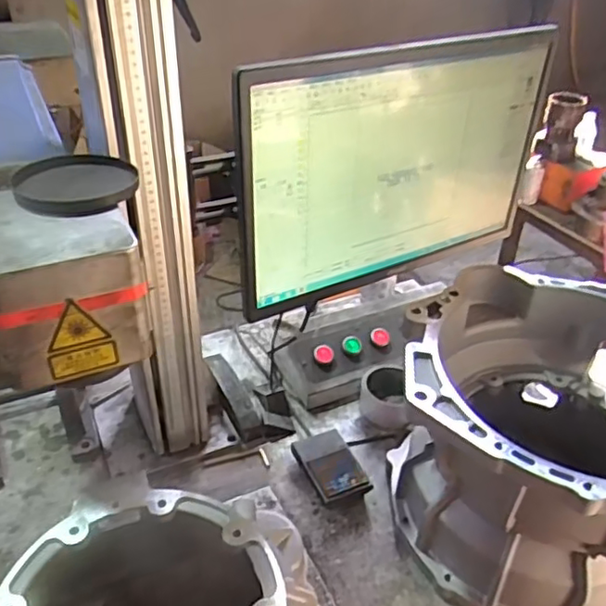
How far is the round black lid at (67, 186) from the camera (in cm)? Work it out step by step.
Edges: (11, 184), (139, 184)
True size: about 9.5 cm
Size in pixels = 139 - 11 = 128 px
Focal length: about 610 px
Depth = focal length * true size / size in pixels = 610 * 9.5 / 128 = 45.3 cm
